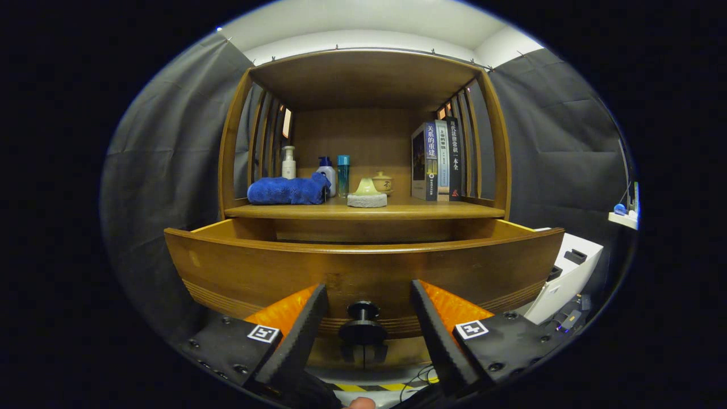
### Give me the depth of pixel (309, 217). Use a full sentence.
Along the camera's viewing axis, pixel (309, 217) is 0.286 m out.

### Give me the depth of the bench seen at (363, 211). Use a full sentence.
Along the camera's viewing axis, the bench seen at (363, 211) is 0.297 m out.

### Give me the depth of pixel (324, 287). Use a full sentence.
Along the camera's viewing axis, pixel (324, 287) is 0.139 m out.

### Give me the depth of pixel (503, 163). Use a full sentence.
Along the camera's viewing axis, pixel (503, 163) is 0.272 m out.

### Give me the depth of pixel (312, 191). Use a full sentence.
Along the camera's viewing axis, pixel (312, 191) is 0.371 m out.

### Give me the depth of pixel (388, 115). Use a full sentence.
Along the camera's viewing axis, pixel (388, 115) is 0.603 m out.

